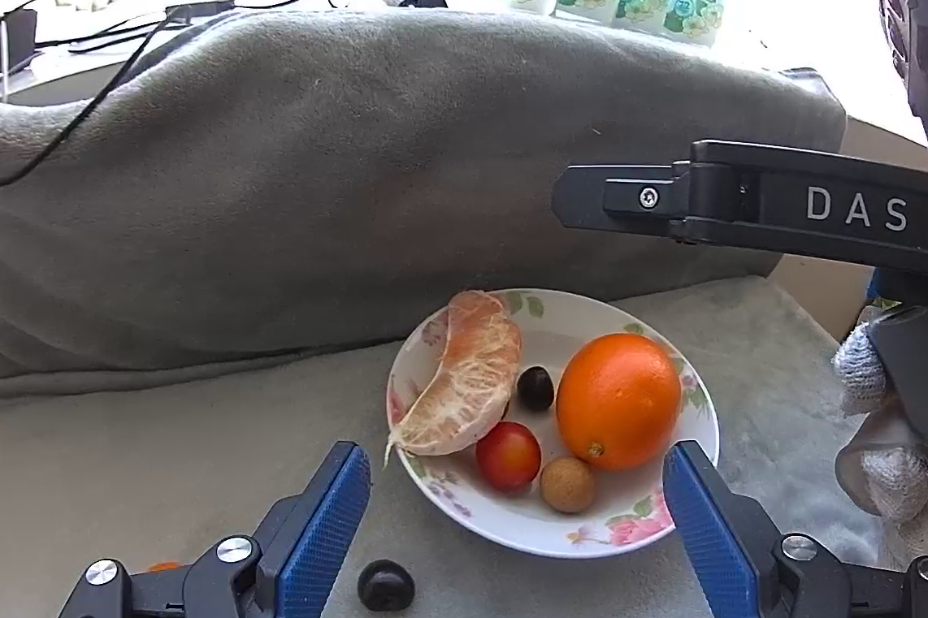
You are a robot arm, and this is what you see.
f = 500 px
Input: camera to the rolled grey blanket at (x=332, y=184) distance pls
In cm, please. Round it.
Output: 21 cm from the camera.
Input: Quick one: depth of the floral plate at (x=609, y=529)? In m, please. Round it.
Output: 0.21 m from the camera.
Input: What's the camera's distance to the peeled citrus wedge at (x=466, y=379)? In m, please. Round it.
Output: Close to 0.23 m.
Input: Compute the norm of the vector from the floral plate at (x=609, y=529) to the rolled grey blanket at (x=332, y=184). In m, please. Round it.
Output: approx 0.20 m
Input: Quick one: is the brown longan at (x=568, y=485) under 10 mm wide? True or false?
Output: false
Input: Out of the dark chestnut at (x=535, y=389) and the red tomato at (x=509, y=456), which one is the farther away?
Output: The more distant is the dark chestnut.
